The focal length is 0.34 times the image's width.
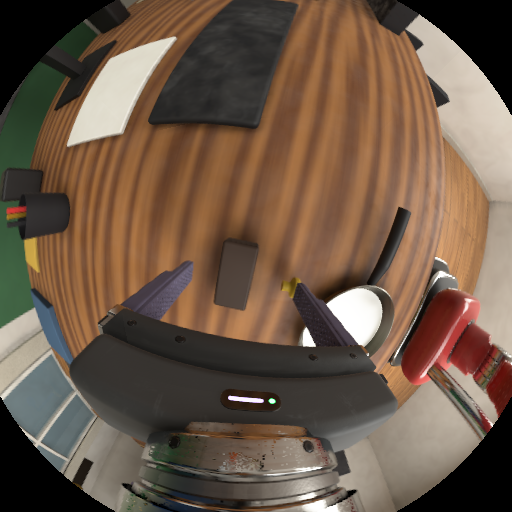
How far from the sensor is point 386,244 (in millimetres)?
200

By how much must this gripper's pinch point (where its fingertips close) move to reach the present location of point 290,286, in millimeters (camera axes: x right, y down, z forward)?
(58, 8, 14)

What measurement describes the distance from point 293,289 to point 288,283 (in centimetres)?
1.1

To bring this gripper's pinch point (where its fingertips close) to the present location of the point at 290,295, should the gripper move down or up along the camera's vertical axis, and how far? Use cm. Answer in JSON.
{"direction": "down", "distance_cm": 2.0}

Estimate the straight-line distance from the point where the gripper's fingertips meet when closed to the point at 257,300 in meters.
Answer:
0.064

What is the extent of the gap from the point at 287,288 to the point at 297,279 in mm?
17

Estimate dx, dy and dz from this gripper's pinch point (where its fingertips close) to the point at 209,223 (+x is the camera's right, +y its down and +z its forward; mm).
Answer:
(-50, -75, 27)

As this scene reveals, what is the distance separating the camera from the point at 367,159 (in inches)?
8.19

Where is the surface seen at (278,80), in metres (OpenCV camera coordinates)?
(0.036, -0.281, 0.180)

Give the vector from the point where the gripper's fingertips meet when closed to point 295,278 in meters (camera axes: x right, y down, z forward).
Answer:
(0.064, -0.002, 0.015)

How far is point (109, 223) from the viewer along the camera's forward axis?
9.05 inches

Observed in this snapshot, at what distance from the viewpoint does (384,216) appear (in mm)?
227

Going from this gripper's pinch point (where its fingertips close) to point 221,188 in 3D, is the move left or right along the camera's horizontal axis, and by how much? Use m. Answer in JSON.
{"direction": "left", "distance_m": 0.033}

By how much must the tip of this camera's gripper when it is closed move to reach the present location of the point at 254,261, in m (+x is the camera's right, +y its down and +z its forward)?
(0.012, -0.024, 0.003)

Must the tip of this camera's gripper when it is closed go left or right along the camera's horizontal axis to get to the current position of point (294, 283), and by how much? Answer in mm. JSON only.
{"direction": "right", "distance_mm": 62}

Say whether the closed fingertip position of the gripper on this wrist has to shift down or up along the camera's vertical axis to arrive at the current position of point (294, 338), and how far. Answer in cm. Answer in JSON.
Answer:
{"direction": "down", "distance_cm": 11.0}

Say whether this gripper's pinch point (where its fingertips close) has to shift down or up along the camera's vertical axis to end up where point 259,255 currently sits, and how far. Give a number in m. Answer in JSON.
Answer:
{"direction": "up", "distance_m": 0.031}

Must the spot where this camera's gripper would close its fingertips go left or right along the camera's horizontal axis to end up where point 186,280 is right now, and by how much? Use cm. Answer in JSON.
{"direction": "left", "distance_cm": 6.0}

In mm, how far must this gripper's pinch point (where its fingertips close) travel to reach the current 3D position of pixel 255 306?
71

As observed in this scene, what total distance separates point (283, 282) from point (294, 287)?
0.016 meters
